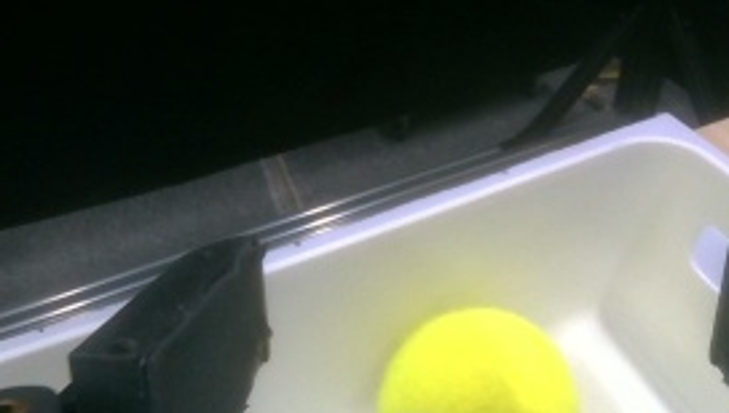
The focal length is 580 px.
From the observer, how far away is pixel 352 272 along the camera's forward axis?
18.2 cm

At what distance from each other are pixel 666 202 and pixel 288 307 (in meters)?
0.139

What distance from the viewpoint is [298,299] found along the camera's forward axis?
0.181 m

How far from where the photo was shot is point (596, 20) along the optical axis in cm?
126.8

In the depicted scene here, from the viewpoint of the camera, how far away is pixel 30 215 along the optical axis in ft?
3.930

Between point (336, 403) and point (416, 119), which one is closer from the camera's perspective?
point (336, 403)

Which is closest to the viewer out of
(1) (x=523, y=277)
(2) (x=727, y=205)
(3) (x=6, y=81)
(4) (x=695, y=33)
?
(2) (x=727, y=205)

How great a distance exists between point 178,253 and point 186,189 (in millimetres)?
205

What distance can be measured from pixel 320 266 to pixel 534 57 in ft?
4.055

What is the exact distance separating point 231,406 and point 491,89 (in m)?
1.320

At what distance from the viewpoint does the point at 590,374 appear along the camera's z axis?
0.232 m

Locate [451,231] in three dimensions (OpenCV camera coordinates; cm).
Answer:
(2.9, 0.8, 18.8)

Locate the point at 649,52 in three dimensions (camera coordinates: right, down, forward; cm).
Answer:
(66.7, -36.2, 130.4)

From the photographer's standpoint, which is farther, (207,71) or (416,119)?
(416,119)

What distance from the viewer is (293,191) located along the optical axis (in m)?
1.372

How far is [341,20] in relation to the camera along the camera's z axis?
1.097m

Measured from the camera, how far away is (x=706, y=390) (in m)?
0.205

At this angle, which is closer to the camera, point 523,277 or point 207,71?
point 523,277

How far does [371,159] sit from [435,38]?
0.353 meters

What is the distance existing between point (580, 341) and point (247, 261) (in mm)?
193

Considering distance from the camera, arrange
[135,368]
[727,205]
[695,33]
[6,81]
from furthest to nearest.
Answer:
1. [695,33]
2. [6,81]
3. [727,205]
4. [135,368]

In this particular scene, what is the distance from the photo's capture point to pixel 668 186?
0.650 ft

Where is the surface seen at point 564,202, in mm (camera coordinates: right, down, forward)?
(70, -1, 198)
